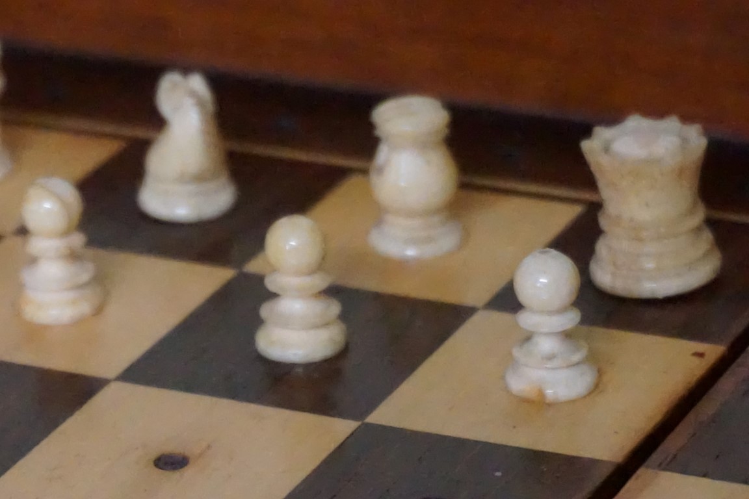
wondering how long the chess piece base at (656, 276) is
I'd put the chess piece base at (656, 276) at 1.3 cm.
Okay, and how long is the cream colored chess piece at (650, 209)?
I make the cream colored chess piece at (650, 209) about 1.8 cm.
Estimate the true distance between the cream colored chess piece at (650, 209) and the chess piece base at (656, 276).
roughly 0.7 cm
